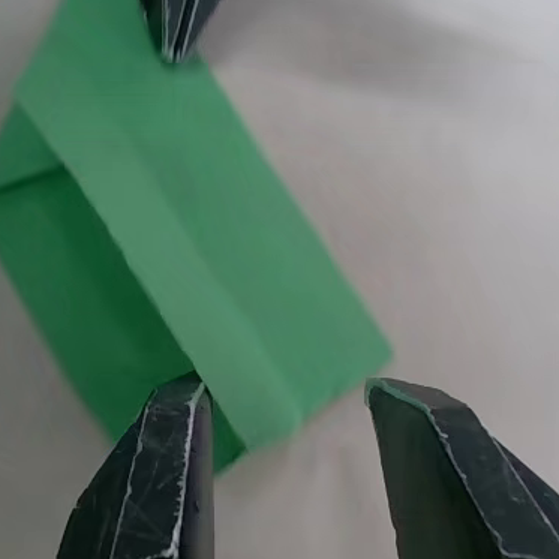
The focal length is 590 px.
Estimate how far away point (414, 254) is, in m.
0.158
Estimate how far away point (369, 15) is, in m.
0.189
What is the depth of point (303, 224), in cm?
14.6
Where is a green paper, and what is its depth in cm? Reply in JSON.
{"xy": [161, 258], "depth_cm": 12.2}
